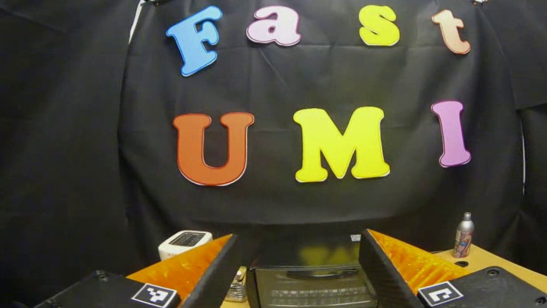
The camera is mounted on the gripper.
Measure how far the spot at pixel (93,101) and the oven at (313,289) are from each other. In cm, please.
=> I'd say 95.4 cm.
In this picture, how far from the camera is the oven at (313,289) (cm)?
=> Around 46.6 cm.
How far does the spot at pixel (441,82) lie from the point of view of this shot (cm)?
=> About 78.0 cm from the camera.
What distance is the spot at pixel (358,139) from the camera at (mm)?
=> The spot at pixel (358,139) sits about 829 mm away.
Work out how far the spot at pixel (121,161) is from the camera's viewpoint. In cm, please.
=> It's roughly 88.1 cm from the lens.
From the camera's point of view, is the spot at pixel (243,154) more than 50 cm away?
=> yes
